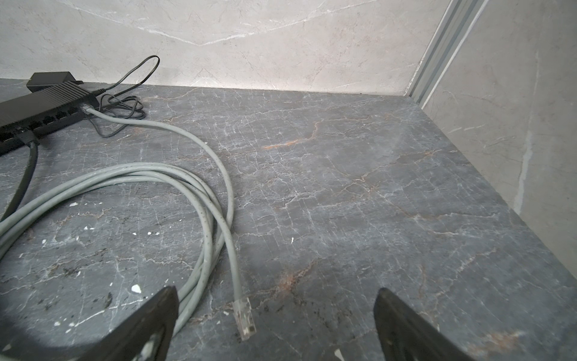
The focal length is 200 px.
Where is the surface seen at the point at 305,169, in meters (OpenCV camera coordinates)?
(0.037, -0.013, 0.259)

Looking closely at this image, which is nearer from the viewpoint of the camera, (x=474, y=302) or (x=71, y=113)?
(x=474, y=302)

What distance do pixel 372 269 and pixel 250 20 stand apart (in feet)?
1.32

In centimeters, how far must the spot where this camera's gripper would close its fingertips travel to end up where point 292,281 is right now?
8.5

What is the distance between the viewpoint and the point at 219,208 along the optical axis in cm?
20.8

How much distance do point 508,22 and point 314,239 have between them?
0.41 meters

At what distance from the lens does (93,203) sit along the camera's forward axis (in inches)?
8.32

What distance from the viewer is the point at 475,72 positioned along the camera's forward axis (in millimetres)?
332

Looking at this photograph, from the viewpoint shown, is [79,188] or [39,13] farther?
[39,13]

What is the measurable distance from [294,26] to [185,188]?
1.091 ft

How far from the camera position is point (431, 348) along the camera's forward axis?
6.0cm

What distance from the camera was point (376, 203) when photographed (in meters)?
0.23

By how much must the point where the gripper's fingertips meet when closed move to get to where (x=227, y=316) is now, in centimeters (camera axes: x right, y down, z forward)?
(-3.6, 4.6, 5.9)

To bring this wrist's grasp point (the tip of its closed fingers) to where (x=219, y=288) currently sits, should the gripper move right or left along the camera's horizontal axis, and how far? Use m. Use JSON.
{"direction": "left", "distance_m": 0.045}

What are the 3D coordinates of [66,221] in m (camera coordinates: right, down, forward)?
(-0.204, 0.037, 0.197)

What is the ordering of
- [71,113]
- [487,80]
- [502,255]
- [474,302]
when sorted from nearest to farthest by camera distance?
[474,302]
[502,255]
[71,113]
[487,80]

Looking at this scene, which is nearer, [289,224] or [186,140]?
[289,224]

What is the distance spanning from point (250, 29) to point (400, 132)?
0.31 meters

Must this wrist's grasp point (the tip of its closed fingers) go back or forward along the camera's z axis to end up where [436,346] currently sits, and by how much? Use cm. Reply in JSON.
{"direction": "back", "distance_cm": 3.6}

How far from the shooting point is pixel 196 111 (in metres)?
0.33

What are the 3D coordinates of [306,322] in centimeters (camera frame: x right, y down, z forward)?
(2.3, 10.1, 15.4)

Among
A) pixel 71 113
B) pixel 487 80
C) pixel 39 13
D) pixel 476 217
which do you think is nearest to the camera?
pixel 476 217

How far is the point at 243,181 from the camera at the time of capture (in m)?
0.24

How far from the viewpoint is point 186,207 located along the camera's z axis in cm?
21.4

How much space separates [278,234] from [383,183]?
147 millimetres

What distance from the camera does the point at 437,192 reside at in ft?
0.80

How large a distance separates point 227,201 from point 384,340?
0.17 meters
